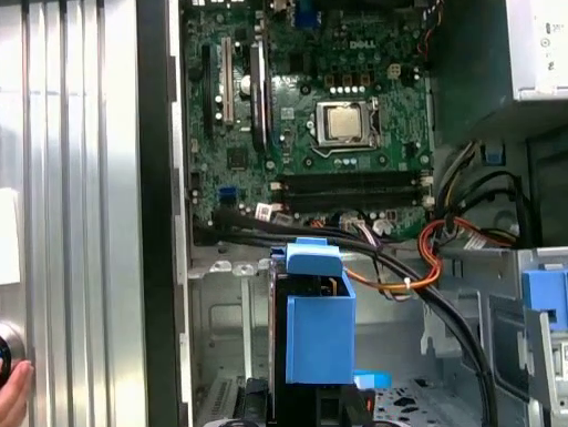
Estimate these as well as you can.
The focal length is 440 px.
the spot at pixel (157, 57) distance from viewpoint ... 28.8 cm
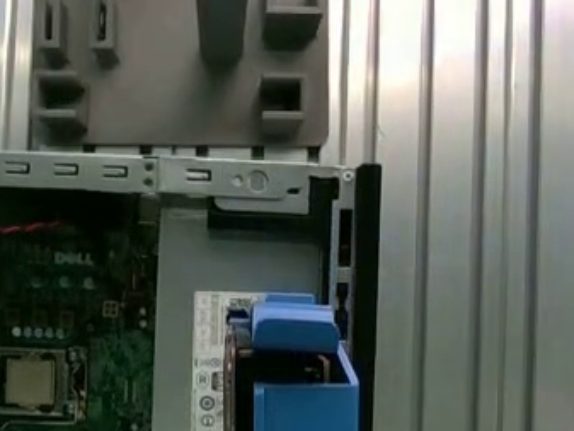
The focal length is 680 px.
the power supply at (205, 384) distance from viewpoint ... 31.0 cm
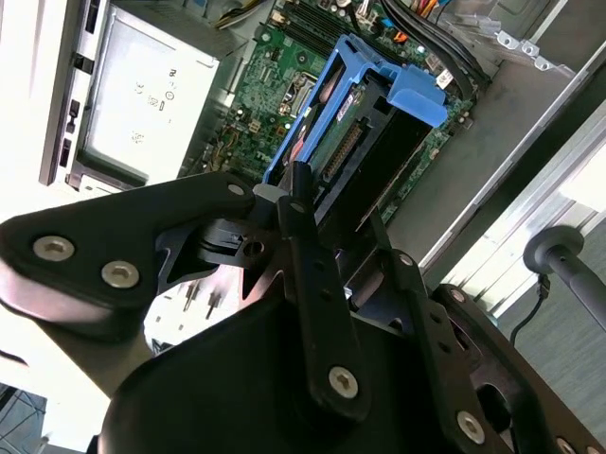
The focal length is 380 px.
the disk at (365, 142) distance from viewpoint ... 12.7 cm
